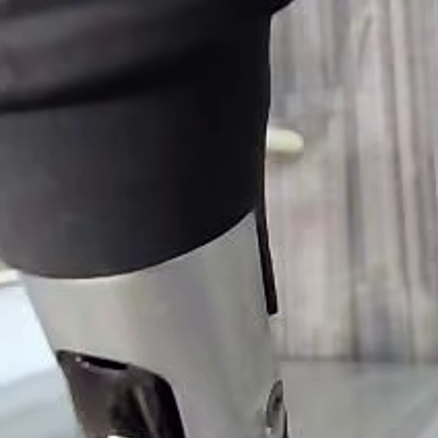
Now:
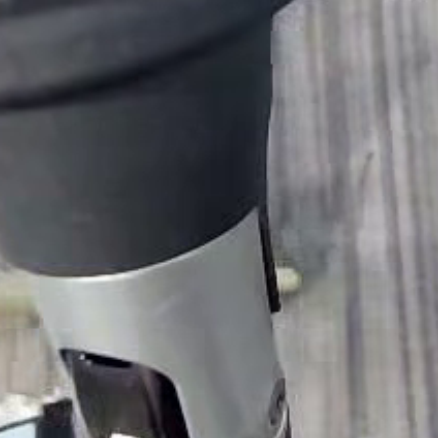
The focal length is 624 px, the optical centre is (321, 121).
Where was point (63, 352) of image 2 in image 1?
on the gripper
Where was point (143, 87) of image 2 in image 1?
on the gripper
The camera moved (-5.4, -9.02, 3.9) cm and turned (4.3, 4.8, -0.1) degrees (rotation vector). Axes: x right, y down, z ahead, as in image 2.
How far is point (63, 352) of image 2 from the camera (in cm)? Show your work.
In image 1: it moves with the camera, so can't triangulate
Depth ≈ 6.3 cm
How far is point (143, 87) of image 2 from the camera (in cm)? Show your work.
In image 1: it moves with the camera, so can't triangulate
Depth ≈ 5.0 cm
